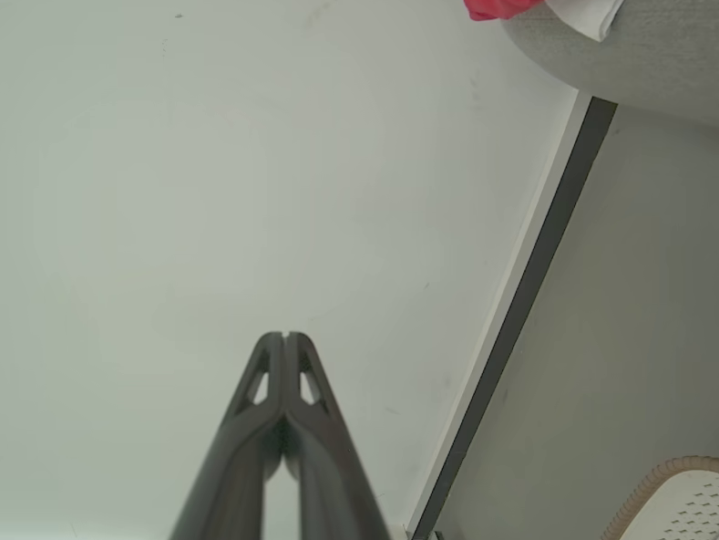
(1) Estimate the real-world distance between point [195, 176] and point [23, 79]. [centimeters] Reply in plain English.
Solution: About 23.5 cm.
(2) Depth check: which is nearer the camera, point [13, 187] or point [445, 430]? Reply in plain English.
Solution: Point [13, 187] is the nearer one.
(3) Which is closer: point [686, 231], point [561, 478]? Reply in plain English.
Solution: That's point [686, 231].
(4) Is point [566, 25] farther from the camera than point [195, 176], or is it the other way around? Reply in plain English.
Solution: I think point [195, 176].
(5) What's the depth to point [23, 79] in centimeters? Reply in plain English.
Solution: Maybe 51.1 cm.
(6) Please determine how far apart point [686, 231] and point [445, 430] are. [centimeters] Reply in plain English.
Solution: About 54.8 cm apart.
